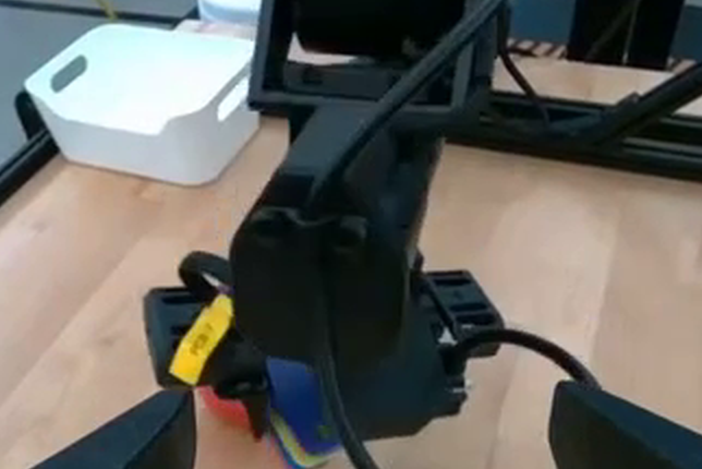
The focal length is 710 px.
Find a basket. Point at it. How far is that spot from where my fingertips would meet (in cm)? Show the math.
Where the fingertips would meet: at (377, 424), depth ≈ 11.0 cm
Basket: at (142, 99), depth ≈ 73.4 cm
Ahead = object depth - fingertip depth = 73.4 - 11.0 = 62.4 cm
Right of the fingertips ≈ -18.5 cm
Down from the fingertips ≈ -22.8 cm
Distance = √(ahead² + right² + down²) = √(62.4² + (-18.5)² + (-22.8)²) = 69.0 cm
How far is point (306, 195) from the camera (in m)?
0.21
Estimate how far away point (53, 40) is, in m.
2.82
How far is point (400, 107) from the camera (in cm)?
21.2
